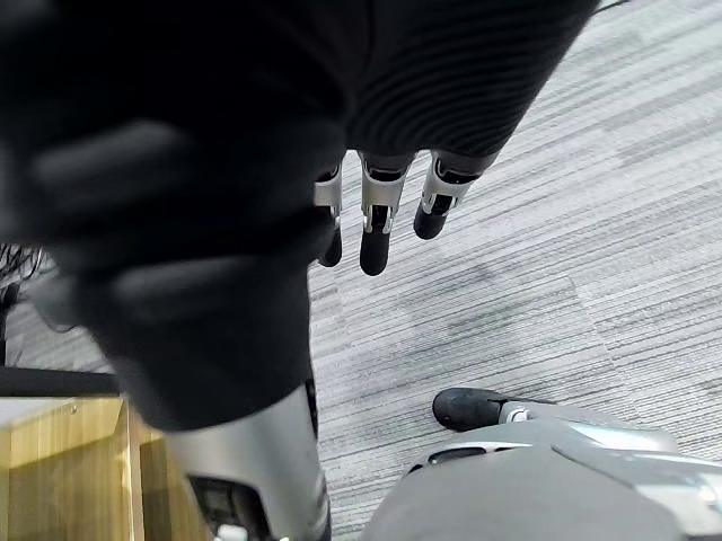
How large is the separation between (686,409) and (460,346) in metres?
0.28

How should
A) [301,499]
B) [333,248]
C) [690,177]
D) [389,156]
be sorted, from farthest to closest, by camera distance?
1. [690,177]
2. [333,248]
3. [389,156]
4. [301,499]

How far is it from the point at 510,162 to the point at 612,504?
571 millimetres

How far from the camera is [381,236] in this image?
168 mm

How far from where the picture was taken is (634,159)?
0.51 metres

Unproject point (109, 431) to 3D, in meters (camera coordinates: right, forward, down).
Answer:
(-0.276, 0.388, 0.167)

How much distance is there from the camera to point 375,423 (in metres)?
0.55

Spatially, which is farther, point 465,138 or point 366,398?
point 366,398

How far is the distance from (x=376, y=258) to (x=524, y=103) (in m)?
0.11

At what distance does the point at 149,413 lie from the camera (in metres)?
0.06

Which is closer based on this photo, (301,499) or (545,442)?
(301,499)

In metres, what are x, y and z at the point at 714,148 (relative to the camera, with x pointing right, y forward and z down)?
(0.525, 0.475, -0.199)

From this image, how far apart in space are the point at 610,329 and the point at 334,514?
0.49m

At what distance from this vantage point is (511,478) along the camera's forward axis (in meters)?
0.14

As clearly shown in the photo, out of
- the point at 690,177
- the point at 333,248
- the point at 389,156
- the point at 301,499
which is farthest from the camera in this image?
the point at 690,177

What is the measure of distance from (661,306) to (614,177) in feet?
0.66

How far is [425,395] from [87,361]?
782 millimetres

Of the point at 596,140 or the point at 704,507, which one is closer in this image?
the point at 704,507

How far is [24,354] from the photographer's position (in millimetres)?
876

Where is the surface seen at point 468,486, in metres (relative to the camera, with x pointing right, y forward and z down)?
(0.049, 0.142, 0.084)

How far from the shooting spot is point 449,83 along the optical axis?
6.5 centimetres

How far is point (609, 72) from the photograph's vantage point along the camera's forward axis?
1.813 feet

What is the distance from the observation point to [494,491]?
13.3 centimetres
